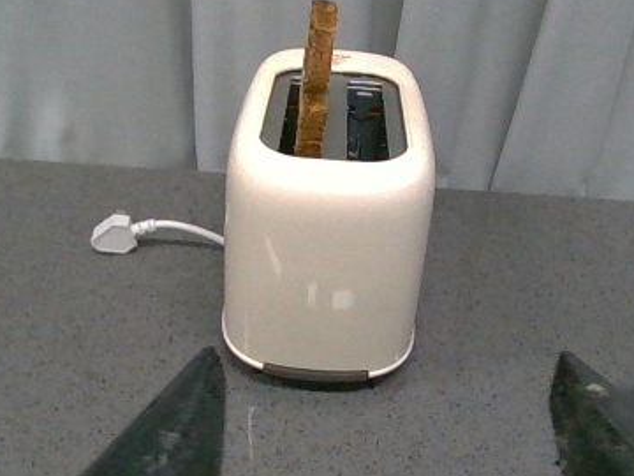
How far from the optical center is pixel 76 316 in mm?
536

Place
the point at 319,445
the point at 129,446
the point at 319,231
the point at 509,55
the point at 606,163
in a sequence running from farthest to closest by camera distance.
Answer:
the point at 606,163, the point at 509,55, the point at 319,445, the point at 319,231, the point at 129,446

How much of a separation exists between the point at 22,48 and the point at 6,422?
404mm

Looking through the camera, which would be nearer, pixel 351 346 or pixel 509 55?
pixel 351 346

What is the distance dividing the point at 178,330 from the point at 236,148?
0.170m

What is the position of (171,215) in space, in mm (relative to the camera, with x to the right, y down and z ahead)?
(-137, -21, 664)

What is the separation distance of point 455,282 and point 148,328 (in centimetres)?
25.6

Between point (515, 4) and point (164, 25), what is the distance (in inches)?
12.83

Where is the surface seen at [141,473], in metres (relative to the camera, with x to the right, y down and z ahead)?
(-0.018, 0.024, 0.073)

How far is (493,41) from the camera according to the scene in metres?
0.655

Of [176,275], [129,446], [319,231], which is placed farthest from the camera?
[176,275]

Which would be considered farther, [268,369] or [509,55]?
[509,55]

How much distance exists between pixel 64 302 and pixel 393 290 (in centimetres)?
27.0

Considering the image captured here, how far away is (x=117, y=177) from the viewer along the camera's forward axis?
2.373 ft

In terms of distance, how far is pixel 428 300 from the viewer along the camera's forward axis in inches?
22.64

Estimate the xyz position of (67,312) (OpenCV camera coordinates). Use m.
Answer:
(-0.192, 0.058, 0.539)

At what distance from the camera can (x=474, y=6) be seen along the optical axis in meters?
0.630

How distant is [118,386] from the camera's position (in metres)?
0.478

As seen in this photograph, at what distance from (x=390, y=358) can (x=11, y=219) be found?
386 millimetres

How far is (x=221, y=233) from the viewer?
0.641m

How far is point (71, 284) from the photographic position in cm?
56.9

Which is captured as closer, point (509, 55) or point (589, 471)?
point (589, 471)

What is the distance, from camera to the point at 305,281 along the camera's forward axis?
1.418 feet
